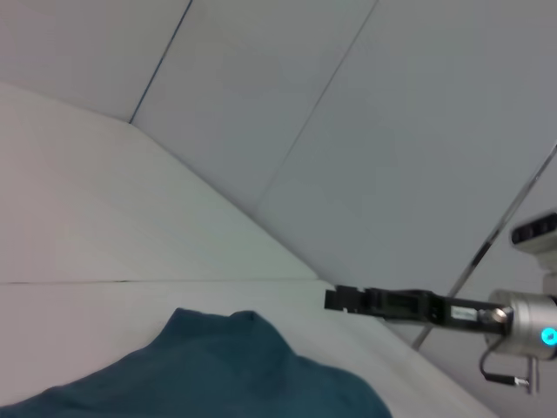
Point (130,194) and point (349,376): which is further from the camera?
Point (130,194)
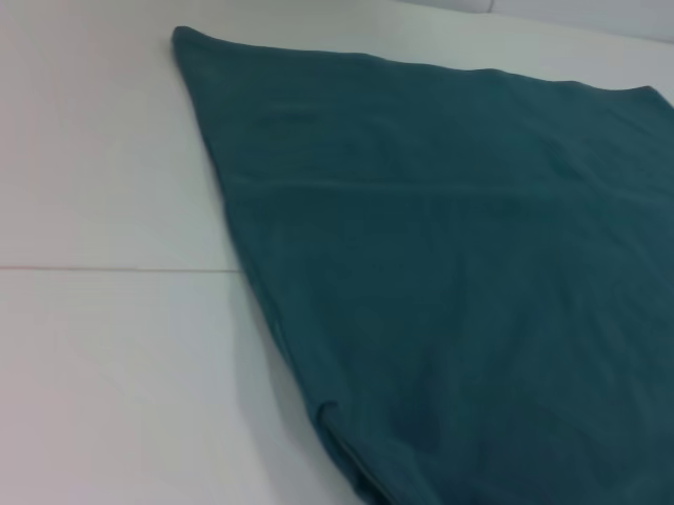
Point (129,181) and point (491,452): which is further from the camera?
Point (129,181)
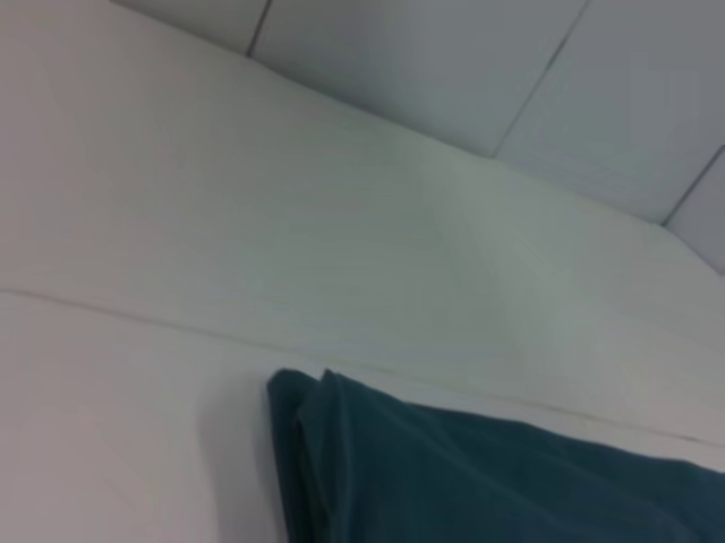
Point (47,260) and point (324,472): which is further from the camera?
Point (47,260)
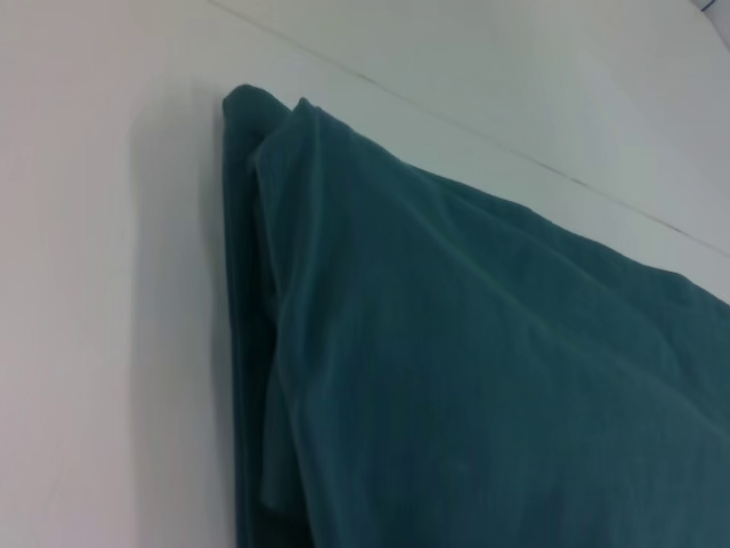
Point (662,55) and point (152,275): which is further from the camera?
Point (662,55)
